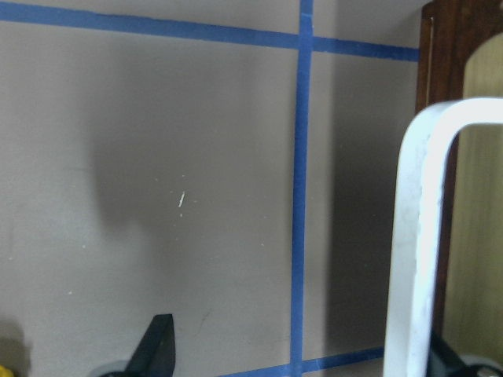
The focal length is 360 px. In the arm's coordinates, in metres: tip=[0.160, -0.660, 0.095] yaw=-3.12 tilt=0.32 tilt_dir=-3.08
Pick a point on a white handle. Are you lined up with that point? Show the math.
White handle: pixel (416, 236)
Spot straight below the gripper: (229, 260)
Gap right in the image ≈ 0.043 m
Gap up in the image ≈ 0.041 m
Image right, in the arm's axes = (cos(yaw), sin(yaw)) = (cos(-3.12), sin(-3.12)) = (-1.000, -0.022)
Image up, in the arm's axes = (-sin(yaw), cos(yaw)) = (0.022, -1.000)
Move = gap right · image right + gap up · image up = 0.043 · (-1.000, -0.022) + 0.041 · (0.022, -1.000) = (-0.042, -0.042) m
Target = tip + move = (0.160, -0.660) + (-0.042, -0.042) = (0.118, -0.702) m
Distance to move = √((-0.042)² + (-0.042)²) = 0.059 m
Lined up (within 0.02 m)? 0.059 ≥ 0.02, so no
